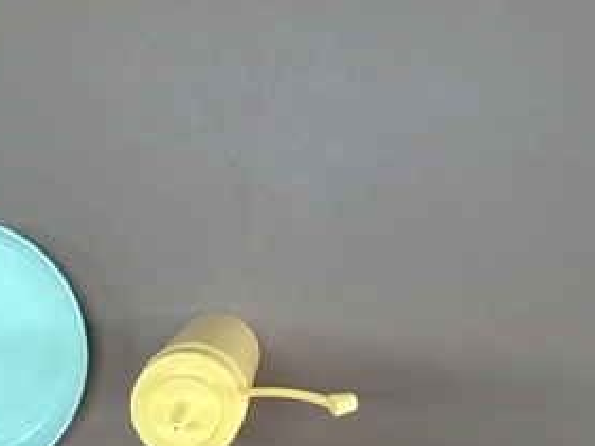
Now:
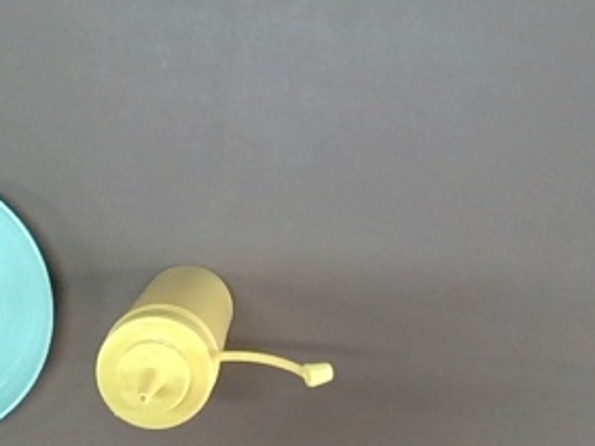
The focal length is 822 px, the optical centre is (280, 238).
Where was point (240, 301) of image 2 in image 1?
[266, 347]
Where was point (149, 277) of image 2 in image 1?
[180, 324]
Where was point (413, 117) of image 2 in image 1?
[432, 168]
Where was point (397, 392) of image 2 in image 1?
[420, 435]
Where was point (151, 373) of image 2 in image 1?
[183, 406]
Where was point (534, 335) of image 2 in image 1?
[554, 378]
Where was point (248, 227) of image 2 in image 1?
[275, 274]
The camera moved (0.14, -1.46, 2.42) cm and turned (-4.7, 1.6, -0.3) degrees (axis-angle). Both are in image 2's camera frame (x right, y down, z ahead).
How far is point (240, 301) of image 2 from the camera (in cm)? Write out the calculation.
Match in image 1: (266, 347)
Lens distortion: small
Without the rotation = (266, 347) rotated by (4.7, -1.6, 0.3) degrees = (243, 279)
Disparity in y = 279 - 301 = -22 px
Pixels from centre = 279 - 238 = 41 px
Depth = (focal length * move down - pixels from centre * move ahead) / disparity = (822 * (-1.46) - 41 * 2.42) / (-22) = (-1200.12 - 99.22) / (-22) = -1299.34 / (-22) = 59.1 cm
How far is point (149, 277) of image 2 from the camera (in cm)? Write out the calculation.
Match in image 1: (180, 324)
Lens distortion: small
Without the rotation = (180, 324) rotated by (4.7, -1.6, 0.3) degrees = (157, 256)
Disparity in y = 256 - 277 = -21 px
Pixels from centre = 256 - 238 = 18 px
Depth = (focal length * move down - pixels from centre * move ahead) / disparity = (822 * (-1.46) - 18 * 2.42) / (-21) = (-1200.12 - 43.56) / (-21) = -1243.68 / (-21) = 59.2 cm
